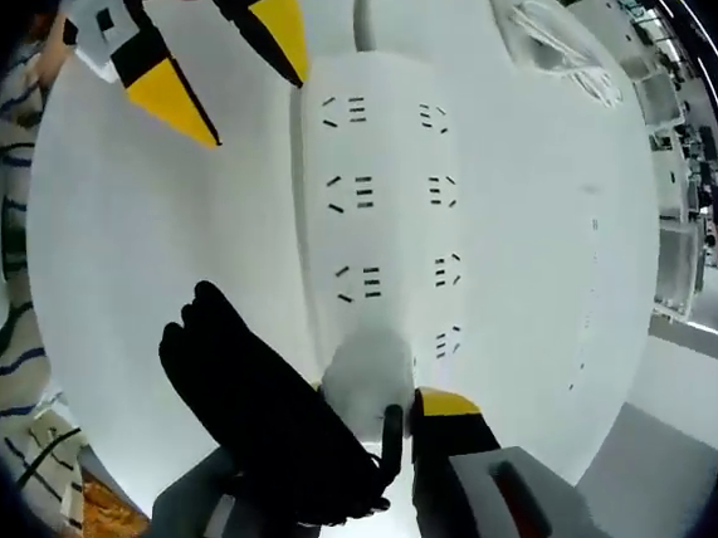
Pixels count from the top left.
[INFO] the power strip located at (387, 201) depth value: 12.4 centimetres.
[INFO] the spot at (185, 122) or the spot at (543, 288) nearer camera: The spot at (185, 122).
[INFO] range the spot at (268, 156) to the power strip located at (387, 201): 7.6 centimetres.
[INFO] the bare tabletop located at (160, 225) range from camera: 12.5 centimetres.
